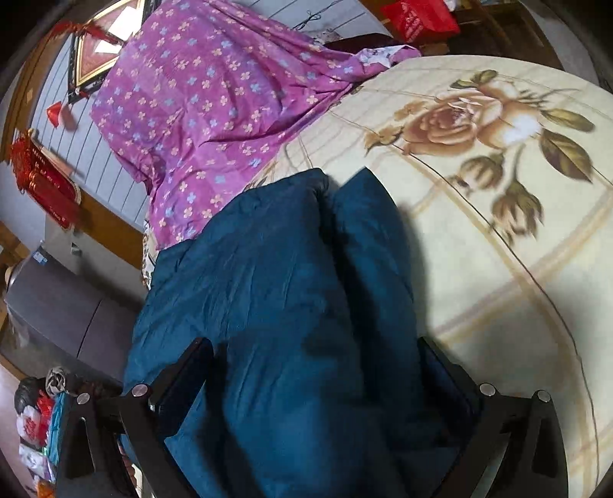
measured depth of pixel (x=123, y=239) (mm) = 1209
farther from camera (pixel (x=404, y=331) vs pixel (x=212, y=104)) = pixel (x=212, y=104)
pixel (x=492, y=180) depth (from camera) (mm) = 120
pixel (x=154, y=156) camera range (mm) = 822
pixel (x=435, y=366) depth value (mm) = 81
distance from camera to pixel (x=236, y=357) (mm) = 101
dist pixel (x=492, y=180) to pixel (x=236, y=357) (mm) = 195
